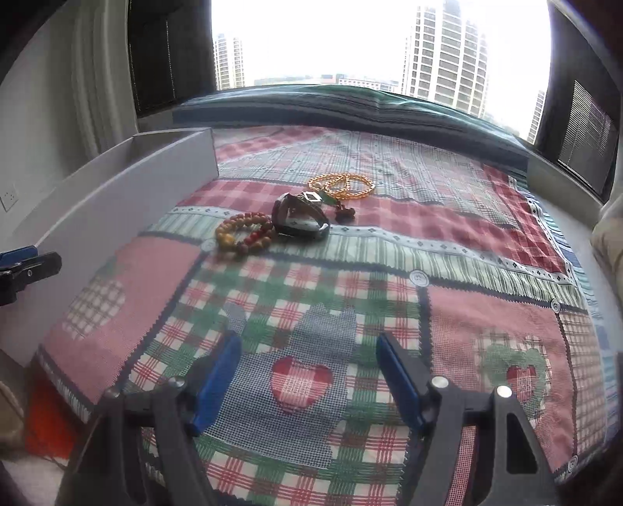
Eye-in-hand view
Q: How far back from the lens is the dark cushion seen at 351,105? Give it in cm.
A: 53.5
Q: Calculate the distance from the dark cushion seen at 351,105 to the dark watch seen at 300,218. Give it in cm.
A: 46.0
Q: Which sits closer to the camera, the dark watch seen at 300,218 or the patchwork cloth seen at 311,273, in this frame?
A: patchwork cloth
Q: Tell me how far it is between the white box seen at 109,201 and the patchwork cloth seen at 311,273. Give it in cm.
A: 28.2
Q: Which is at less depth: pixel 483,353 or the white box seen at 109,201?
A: pixel 483,353
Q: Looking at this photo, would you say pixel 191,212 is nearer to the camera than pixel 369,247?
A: no
